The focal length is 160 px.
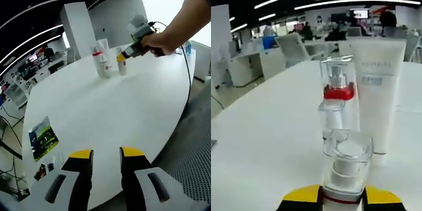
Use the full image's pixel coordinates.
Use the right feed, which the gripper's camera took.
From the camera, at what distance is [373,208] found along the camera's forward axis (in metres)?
0.067

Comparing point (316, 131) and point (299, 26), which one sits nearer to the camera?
point (316, 131)

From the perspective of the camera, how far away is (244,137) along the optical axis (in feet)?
1.159

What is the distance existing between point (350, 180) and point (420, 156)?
0.215 m

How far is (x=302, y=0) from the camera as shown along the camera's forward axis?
15.727 feet

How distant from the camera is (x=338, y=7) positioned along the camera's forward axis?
4.678 metres

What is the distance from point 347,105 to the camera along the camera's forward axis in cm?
17.6

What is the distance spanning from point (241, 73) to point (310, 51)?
1.945 m

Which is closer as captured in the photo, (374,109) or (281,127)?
(374,109)

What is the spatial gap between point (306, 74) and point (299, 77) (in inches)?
1.78

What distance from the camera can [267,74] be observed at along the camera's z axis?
110.47 inches

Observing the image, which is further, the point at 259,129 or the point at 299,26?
the point at 299,26

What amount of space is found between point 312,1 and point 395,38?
3578 millimetres

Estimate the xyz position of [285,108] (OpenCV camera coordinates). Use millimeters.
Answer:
(-91, 7, 459)

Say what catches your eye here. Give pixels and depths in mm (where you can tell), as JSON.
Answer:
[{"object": "upright clear-capped bottle", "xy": [345, 181]}, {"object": "standing red-collared pump bottle", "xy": [336, 103], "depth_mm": 177}]

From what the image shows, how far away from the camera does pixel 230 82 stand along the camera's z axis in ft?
12.551

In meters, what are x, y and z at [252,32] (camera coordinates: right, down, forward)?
(-2.508, -2.775, 5.129)

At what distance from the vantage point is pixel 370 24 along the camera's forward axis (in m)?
4.076
